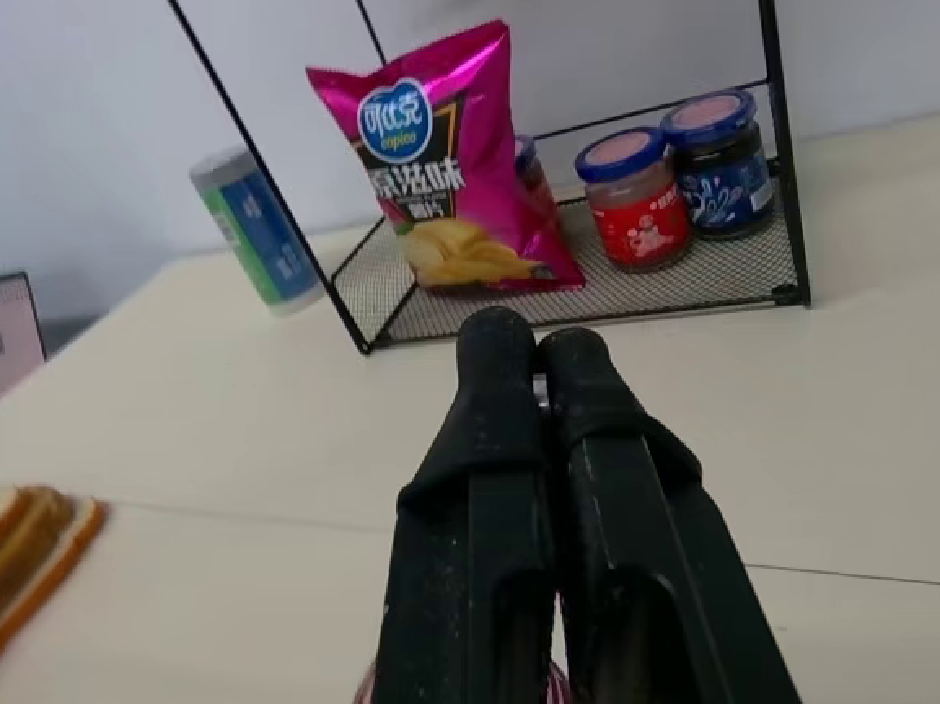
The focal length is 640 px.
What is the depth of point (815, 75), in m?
0.48
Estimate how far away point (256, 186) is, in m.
0.55
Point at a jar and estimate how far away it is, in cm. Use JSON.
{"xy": [634, 199], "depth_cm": 40.4}
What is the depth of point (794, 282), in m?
0.37
